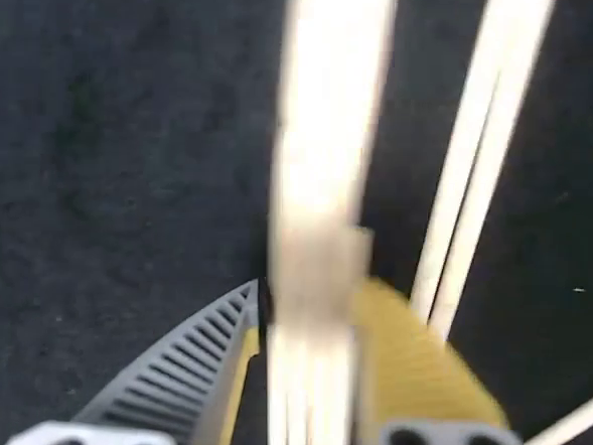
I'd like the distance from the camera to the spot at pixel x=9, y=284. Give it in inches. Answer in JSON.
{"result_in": 4.8}
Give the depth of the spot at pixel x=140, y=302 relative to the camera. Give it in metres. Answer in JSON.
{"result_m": 0.126}
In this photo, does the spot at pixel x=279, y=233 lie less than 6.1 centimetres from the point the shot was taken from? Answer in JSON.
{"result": false}
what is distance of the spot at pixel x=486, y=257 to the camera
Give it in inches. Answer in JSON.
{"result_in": 4.7}
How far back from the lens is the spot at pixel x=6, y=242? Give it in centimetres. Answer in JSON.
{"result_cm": 11.7}
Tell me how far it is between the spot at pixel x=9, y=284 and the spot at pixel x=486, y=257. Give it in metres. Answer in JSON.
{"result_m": 0.127}
